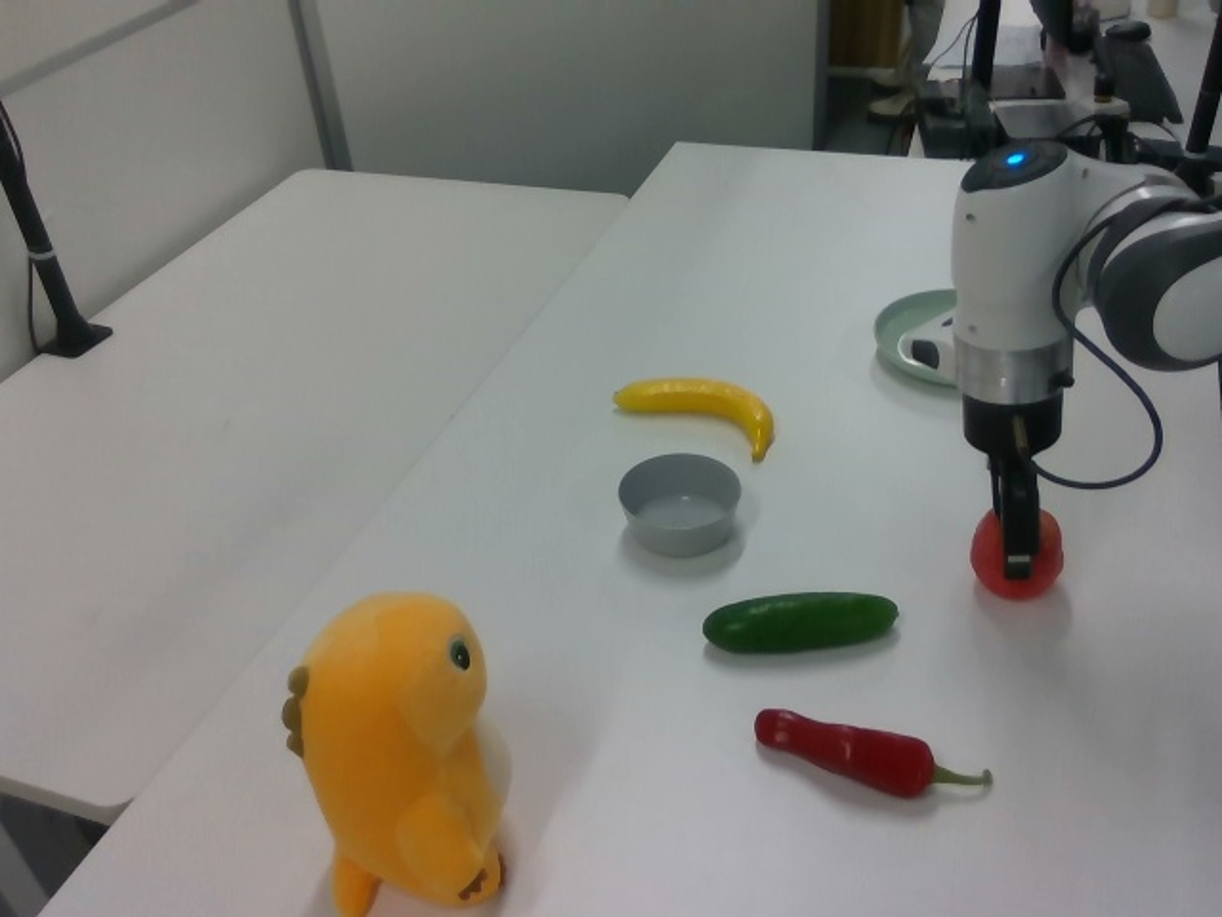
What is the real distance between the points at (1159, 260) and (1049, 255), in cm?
8.6
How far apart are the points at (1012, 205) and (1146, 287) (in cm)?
10.6
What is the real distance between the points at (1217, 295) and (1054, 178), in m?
0.131
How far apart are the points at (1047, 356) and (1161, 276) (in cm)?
12.8
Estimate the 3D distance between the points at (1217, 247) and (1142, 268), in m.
0.044
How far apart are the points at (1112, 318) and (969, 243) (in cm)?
11.3
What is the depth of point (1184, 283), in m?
0.731
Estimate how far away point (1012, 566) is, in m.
0.955
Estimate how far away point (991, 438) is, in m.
0.912
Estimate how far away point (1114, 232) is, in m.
0.791
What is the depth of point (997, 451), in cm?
91.7
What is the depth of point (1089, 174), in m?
0.804
